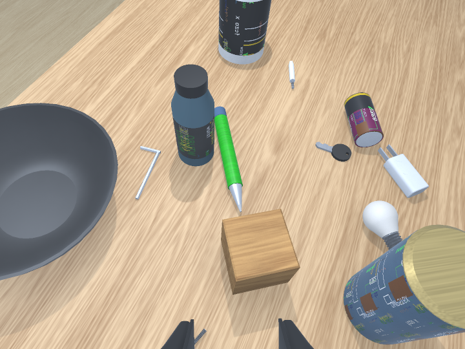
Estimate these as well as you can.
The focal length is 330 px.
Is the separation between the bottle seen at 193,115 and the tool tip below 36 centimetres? yes
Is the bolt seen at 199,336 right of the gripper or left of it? left
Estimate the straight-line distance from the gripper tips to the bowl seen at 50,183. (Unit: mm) 329 millimetres
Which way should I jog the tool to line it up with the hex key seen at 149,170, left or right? left
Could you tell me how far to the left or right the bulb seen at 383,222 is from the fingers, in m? right 0.146 metres
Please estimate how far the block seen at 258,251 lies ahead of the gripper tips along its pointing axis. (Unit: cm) 18.0 centimetres
